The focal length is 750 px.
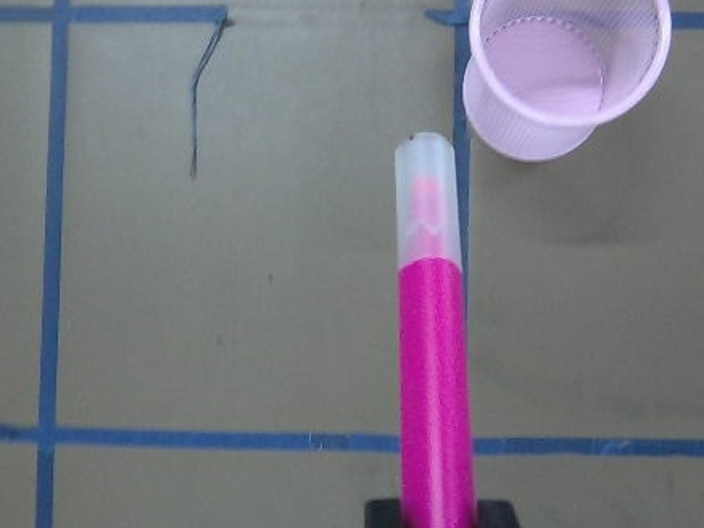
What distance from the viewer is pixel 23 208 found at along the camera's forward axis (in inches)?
17.80

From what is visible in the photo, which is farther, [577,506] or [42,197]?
[42,197]

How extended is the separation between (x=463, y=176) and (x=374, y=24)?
0.339 ft

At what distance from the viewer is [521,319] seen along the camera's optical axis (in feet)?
1.399

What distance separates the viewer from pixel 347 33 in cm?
44.3

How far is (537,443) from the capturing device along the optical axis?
0.422 meters

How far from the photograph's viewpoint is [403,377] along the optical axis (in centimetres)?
16.4

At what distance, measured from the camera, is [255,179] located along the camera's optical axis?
443 millimetres

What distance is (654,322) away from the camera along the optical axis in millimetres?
420

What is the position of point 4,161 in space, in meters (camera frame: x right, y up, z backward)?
(-0.206, 0.061, -0.454)

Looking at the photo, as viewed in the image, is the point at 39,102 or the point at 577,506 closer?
the point at 577,506

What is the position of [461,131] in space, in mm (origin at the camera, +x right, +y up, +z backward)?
(64, 77, -435)

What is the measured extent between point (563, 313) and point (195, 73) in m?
0.256

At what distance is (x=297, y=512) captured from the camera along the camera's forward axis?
430 millimetres

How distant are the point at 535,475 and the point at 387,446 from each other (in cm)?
8.6

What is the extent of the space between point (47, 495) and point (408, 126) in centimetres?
30.1

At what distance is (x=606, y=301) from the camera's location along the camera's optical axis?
16.66 inches

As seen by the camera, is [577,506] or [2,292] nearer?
[577,506]

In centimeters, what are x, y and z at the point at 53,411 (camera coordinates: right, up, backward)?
(-17.4, -8.6, -44.4)

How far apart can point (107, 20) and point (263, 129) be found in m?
0.115

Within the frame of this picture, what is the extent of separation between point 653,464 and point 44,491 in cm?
35.2
